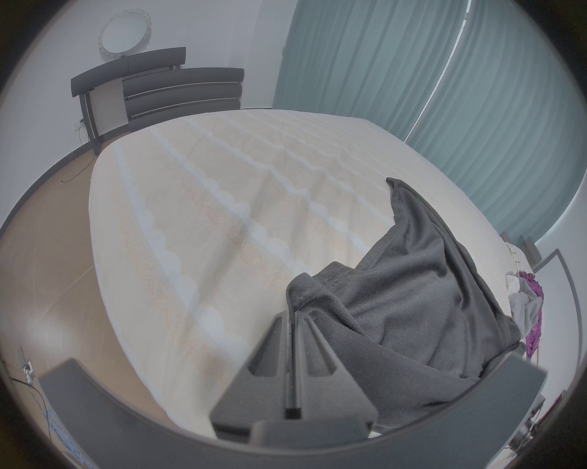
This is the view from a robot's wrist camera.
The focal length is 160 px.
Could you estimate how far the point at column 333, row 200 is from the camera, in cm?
19.8 cm.
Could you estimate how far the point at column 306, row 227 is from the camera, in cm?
15.9 cm.
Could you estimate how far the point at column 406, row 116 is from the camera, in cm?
96.3 cm.
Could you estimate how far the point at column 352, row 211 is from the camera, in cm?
19.7 cm.
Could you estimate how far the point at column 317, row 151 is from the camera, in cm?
28.4 cm.
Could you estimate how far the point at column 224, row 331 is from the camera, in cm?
9.0 cm.
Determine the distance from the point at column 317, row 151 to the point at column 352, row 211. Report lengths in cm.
15.9 cm.
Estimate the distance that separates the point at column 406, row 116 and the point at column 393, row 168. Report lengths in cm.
123.1 cm.
